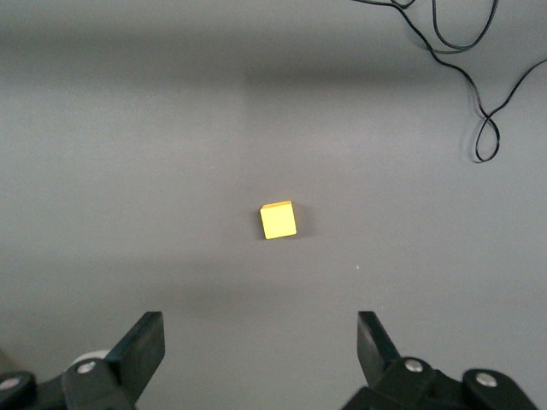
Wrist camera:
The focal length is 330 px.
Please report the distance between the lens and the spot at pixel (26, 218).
From the lens, the spot at pixel (26, 218) is about 60.5 cm away.
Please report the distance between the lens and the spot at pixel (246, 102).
From the lens, the spot at pixel (246, 102) is about 56.3 cm away.
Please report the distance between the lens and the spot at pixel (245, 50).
From the lens, the spot at pixel (245, 50) is about 55.3 cm away.
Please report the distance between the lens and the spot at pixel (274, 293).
From the lens, the spot at pixel (274, 293) is about 60.0 cm away.
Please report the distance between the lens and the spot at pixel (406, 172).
From the lens, the spot at pixel (406, 172) is about 56.5 cm away.
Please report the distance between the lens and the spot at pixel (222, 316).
From the lens, the spot at pixel (222, 316) is about 61.0 cm away.
